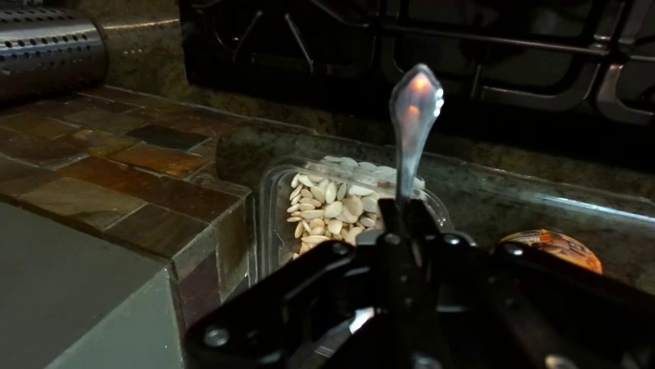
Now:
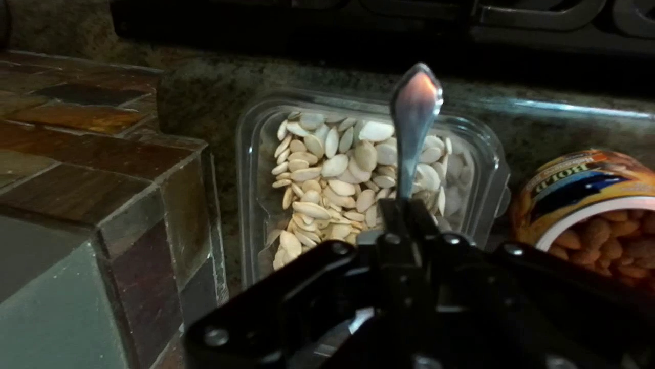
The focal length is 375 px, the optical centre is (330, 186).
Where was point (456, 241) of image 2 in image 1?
on the gripper
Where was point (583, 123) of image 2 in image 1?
[537, 208]
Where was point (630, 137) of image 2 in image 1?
[574, 222]
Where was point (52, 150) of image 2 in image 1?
[141, 191]
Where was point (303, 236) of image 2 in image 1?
hidden
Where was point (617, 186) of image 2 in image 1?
hidden
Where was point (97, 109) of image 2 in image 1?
[172, 153]
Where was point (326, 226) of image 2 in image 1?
hidden
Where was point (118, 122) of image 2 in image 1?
[186, 167]
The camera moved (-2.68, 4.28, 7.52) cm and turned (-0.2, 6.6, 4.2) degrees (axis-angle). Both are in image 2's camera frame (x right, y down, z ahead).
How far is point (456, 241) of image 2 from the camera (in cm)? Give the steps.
Match in image 1: it moves with the camera, so can't triangulate
Estimated depth ≈ 12.7 cm
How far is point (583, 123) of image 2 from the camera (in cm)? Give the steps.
Match in image 1: (537, 208)
Lens distortion: small
Without the rotation = (537, 208) rotated by (0.2, -6.6, -4.2) degrees = (485, 193)
Disparity in x = 485 - 583 = -98 px
Pixels from centre = 485 - 330 = 155 px
Depth = (focal length × move right - pixels from centre × move ahead) / disparity = (375 × (-2.68) - 155 × 7.52) / (-98) = (-1005 - 1165.6) / (-98) = -2170.6 / (-98) = 22.1 cm
